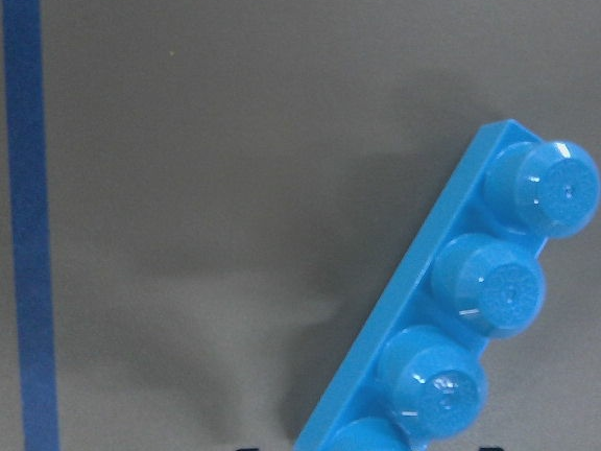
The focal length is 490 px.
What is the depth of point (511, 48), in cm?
16.9
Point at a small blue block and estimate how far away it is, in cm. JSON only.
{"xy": [407, 388], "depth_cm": 13.4}
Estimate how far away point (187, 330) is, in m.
0.156
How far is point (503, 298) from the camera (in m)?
0.134
